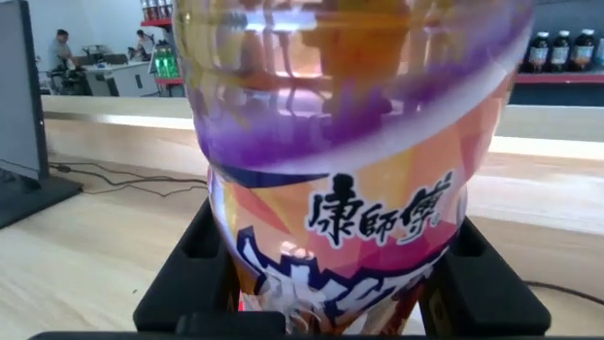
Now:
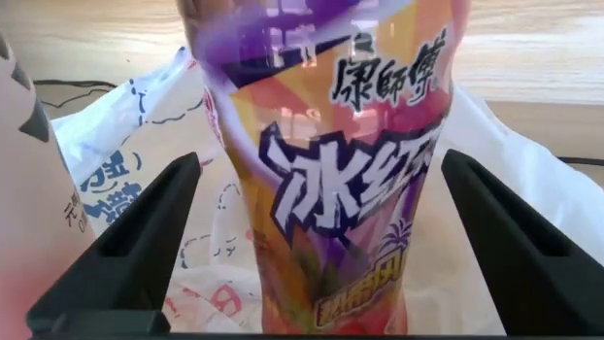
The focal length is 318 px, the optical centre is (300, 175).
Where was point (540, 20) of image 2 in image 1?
[532, 173]
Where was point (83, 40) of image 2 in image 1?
[189, 144]
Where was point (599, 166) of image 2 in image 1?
[571, 291]
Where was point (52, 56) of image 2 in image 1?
[161, 151]
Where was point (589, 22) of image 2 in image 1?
[566, 179]
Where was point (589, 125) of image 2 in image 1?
[571, 252]
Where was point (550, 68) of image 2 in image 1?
[542, 203]
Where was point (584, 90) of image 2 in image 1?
[569, 220]
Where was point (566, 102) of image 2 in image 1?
[557, 227]
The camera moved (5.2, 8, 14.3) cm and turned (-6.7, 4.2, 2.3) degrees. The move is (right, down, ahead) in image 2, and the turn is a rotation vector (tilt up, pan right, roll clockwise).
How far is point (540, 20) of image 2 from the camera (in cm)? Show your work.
Match in image 1: (532, 173)
Lens distortion: small
Corrected for the turn = (532, 173) rotated by (6.7, -4.2, -2.3) degrees = (499, 128)
Disparity in y = 128 - 20 = 108 px
Pixels from centre = 128 - 175 = -47 px
Depth = (focal length * move down - pixels from centre * move ahead) / disparity = (318 * 8 - (-47) * 14.3) / 108 = (2544 - (-672.1)) / 108 = 3216.1 / 108 = 29.8 cm
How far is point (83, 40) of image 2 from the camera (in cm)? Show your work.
Match in image 1: (189, 144)
Lens distortion: small
Corrected for the turn = (189, 144) rotated by (6.7, -4.2, -2.3) degrees = (158, 110)
Disparity in x = 158 - 83 = 75 px
Pixels from centre = 158 - 300 = -142 px
Depth = (focal length * move right - pixels from centre * move ahead) / disparity = (318 * 5.2 - (-142) * 14.3) / 75 = (1653.6 - (-2030.6)) / 75 = 3684.2 / 75 = 49.1 cm
